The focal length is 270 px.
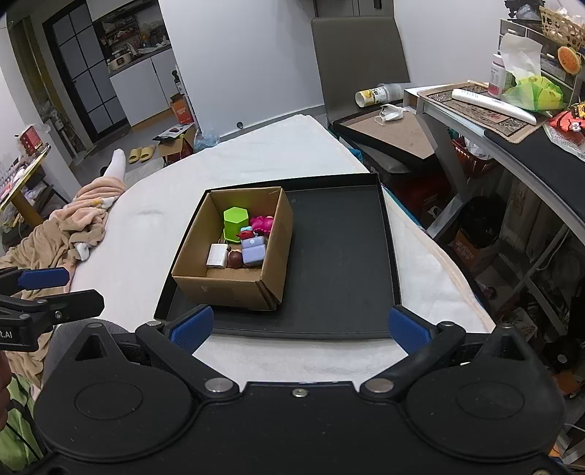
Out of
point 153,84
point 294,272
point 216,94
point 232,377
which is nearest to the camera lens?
point 232,377

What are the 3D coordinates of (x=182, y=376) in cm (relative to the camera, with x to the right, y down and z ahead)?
(-2.9, 3.3, 5.7)

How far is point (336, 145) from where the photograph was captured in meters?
0.746

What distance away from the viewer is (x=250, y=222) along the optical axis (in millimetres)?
550

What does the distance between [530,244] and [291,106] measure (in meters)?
1.741

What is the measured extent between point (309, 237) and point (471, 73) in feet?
2.655

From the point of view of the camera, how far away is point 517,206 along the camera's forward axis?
0.560 metres

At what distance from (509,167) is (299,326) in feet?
1.377

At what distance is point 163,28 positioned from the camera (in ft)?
6.450

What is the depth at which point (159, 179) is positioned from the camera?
0.813 m

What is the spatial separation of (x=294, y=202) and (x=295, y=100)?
148.2 centimetres

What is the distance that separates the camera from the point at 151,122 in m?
2.436

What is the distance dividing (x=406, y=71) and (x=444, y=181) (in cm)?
53.1

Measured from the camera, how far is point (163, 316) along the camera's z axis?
1.543 ft

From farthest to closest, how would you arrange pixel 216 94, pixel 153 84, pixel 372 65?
pixel 153 84
pixel 216 94
pixel 372 65

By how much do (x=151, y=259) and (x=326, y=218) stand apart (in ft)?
1.400

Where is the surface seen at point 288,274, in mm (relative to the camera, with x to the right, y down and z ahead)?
(-24, 60, 500)

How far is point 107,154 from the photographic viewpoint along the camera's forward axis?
228.0 centimetres

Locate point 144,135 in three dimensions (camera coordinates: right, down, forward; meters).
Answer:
(-1.580, -1.088, 2.279)

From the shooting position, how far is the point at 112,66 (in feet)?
6.146

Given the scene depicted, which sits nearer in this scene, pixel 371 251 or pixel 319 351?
pixel 319 351

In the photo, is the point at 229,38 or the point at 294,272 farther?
the point at 229,38

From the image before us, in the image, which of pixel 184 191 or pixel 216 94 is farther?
pixel 216 94
